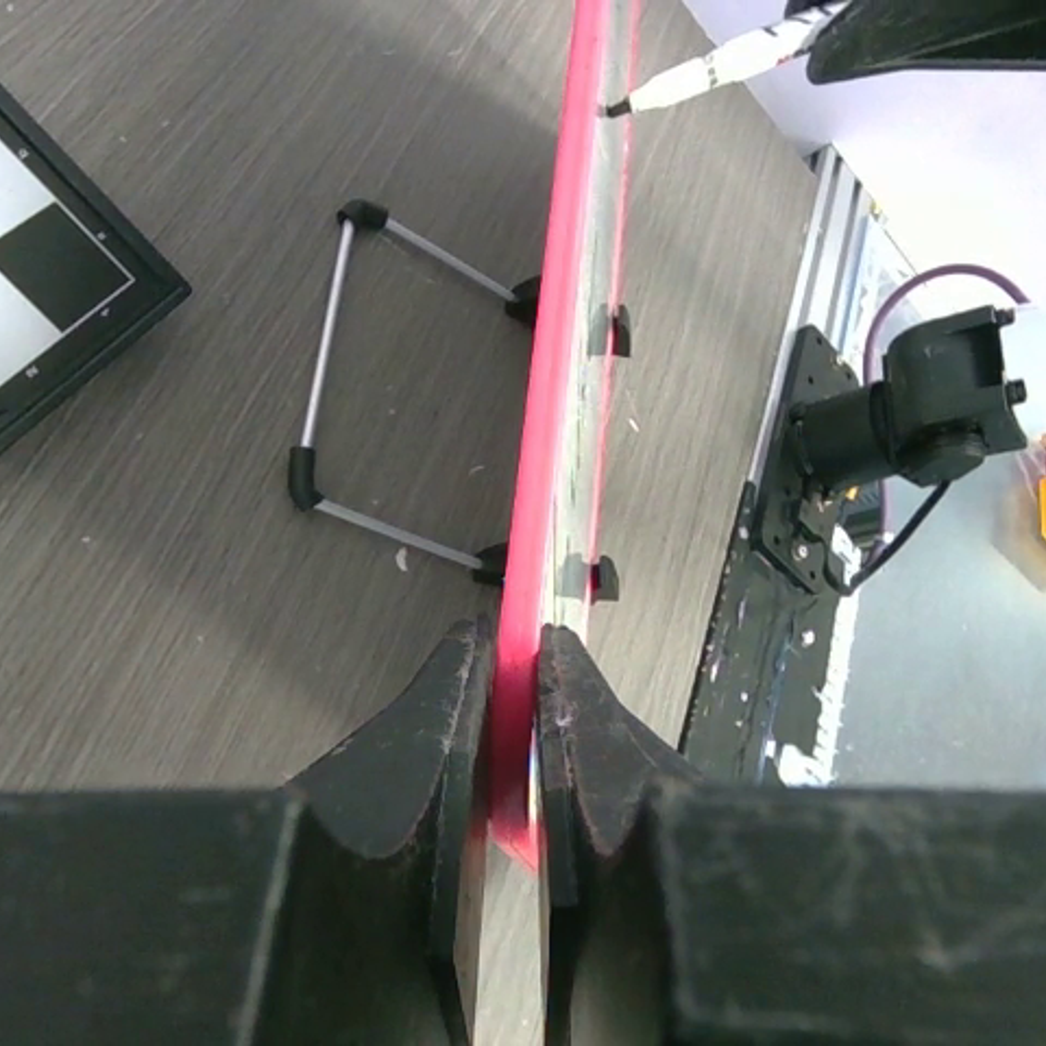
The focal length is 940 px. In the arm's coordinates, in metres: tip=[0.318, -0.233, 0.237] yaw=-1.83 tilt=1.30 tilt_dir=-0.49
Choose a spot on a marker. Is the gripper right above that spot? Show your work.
Marker: pixel (763, 49)
Going straight down, the gripper lands at: (94, 757)
Gap right in the picture ≈ 0.075 m
Gap up in the picture ≈ 0.166 m
Picture right, in the arm's axes = (cos(yaw), sin(yaw)) = (cos(-1.83), sin(-1.83)) = (-0.256, -0.967)
Picture up, in the arm's axes = (-sin(yaw), cos(yaw)) = (0.967, -0.256)
Move = gap right × picture right + gap up × picture up = 0.075 × (-0.256, -0.967) + 0.166 × (0.967, -0.256) = (0.141, -0.115) m
Goal = tip + move = (0.318, -0.233) + (0.141, -0.115) = (0.459, -0.348) m
Length of the move = √(0.141² + (-0.115)²) = 0.182 m
Lined up (within 0.02 m)? 0.182 ≥ 0.02, so no
